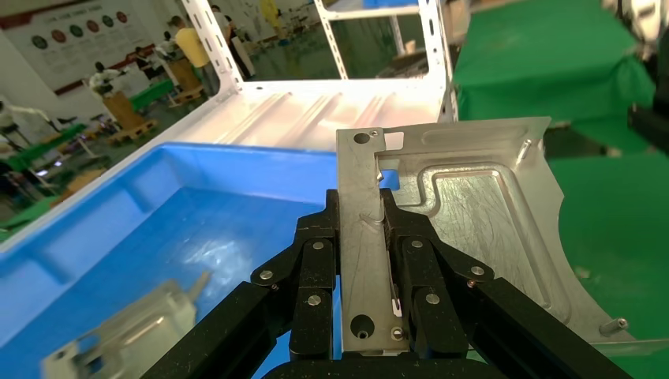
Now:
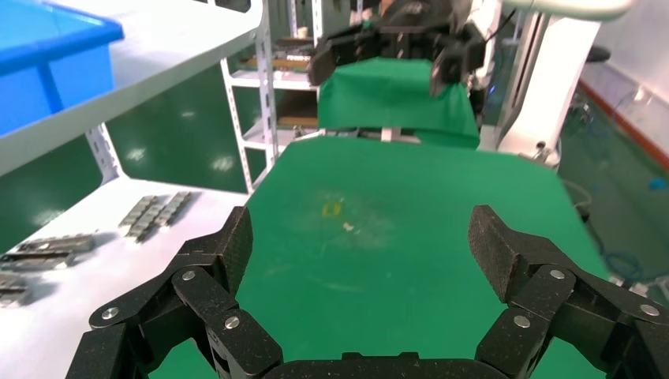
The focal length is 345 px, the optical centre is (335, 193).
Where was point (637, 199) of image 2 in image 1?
out of view
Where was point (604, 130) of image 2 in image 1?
out of view
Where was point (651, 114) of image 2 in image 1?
out of view
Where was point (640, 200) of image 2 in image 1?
out of view
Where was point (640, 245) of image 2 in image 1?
out of view
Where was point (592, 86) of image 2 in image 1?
out of view
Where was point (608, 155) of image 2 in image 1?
out of view
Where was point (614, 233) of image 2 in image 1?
out of view
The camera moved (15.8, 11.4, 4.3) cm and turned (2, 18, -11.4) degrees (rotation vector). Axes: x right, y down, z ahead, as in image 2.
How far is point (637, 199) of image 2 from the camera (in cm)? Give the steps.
Match in image 1: out of view, so can't triangulate
Depth by eye ≈ 226.2 cm
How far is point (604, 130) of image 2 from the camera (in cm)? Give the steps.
Match in image 1: out of view, so can't triangulate
Depth by eye ≈ 310.0 cm
